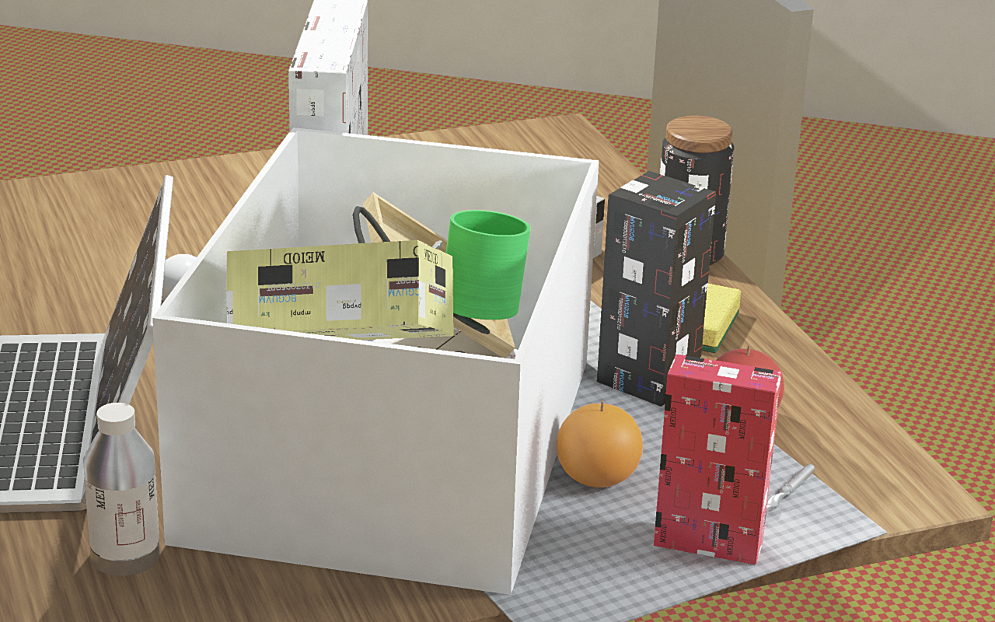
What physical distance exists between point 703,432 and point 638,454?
134 millimetres

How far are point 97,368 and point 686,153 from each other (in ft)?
2.158

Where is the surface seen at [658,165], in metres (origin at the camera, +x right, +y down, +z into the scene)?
(0.302, -0.275, 3.832)

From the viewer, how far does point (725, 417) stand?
1.673 m

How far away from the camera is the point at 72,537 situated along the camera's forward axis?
1.738m

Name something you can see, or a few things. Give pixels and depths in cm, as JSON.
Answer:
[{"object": "mug", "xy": [487, 263], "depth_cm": 174.2}]

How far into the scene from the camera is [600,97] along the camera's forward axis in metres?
4.745

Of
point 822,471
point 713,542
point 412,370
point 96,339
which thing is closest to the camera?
point 412,370

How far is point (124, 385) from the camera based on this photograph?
1727 millimetres

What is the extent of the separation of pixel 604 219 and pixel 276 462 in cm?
75.9

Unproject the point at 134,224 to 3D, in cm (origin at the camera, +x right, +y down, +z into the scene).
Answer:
(-40.6, -9.7, 227.7)

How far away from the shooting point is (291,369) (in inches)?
63.91

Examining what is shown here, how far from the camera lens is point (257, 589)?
1681mm

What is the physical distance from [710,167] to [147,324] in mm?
708

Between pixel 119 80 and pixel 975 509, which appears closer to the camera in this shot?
pixel 975 509

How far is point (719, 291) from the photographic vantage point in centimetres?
211.5

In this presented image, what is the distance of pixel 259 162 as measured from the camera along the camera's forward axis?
2.436 m

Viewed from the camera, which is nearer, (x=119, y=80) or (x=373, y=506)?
(x=373, y=506)
